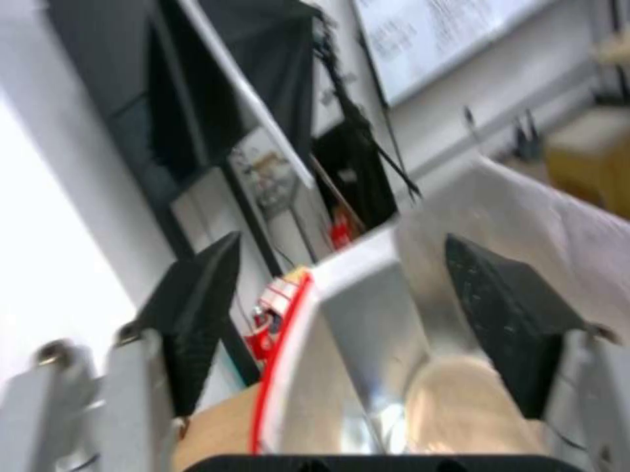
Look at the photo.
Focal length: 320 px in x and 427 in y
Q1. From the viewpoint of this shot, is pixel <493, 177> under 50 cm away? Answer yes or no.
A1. yes

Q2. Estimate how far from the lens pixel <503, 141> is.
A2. roughly 265.0 cm

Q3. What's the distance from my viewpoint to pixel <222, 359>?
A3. roughly 100.7 cm

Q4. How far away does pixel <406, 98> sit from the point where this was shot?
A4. roughly 256.2 cm

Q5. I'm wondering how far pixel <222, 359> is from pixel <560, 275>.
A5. roughly 95.2 cm

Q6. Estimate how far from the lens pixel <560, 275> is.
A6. roughly 22.7 cm

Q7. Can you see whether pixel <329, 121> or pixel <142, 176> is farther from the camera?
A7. pixel <329, 121>

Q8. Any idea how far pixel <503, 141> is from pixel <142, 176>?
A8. roughly 277.6 cm

